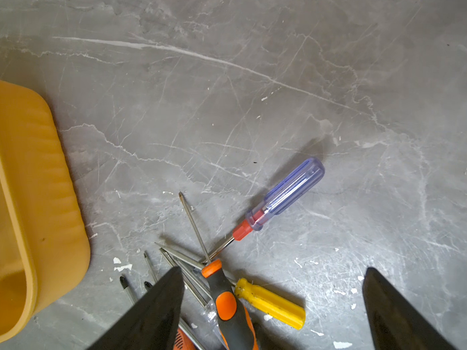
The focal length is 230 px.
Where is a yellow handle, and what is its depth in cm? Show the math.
Pixel: (267, 302)
Endpoints: (235, 285), (304, 321)
Size in the image = √((304 − 235)² + (321 − 285)²) = 78 px
Actual size ≈ 6.8 cm
Distance from the camera = focal length × actual size ÷ size in the image = 230 × 6.8 ÷ 78 = 20.1 cm
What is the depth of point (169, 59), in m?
0.24
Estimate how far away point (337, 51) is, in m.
0.21
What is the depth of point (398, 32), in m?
0.20
